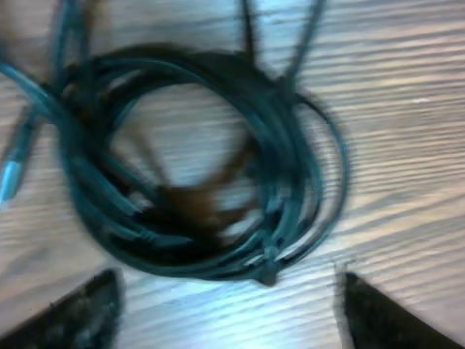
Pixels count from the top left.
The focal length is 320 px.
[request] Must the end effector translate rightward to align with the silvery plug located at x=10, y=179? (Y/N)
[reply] N
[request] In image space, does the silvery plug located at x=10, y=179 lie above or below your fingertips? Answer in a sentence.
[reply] The silvery plug located at x=10, y=179 appears above the fingertips in the photo.
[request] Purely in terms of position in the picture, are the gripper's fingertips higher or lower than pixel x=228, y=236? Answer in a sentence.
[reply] The gripper's fingertips are lower in the picture.
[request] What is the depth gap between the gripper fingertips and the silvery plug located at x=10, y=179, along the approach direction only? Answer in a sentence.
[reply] Projected onto the approach axis, the distance from the fingertips to the silvery plug located at x=10, y=179 comes to 51 millimeters.
